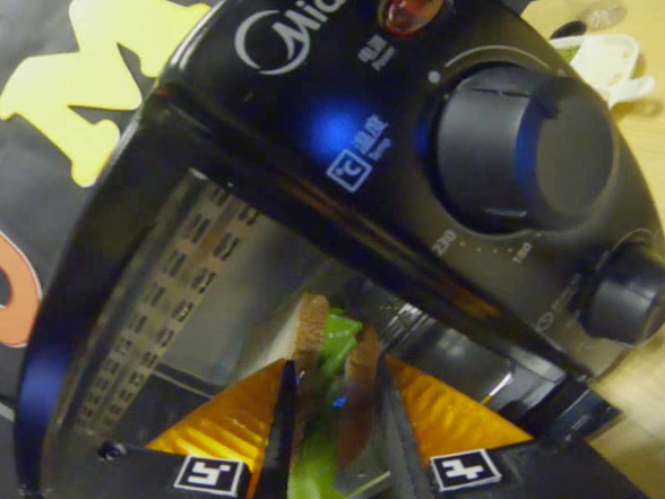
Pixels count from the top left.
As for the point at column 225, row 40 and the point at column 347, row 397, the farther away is the point at column 347, row 397.
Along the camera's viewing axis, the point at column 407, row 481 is 7 centimeters out.
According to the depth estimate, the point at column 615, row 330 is 8 centimeters from the camera.
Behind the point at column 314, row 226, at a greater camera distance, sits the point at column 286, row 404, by 4 centimeters.
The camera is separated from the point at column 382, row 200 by 6 centimeters.
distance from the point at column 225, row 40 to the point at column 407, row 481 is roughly 11 centimeters
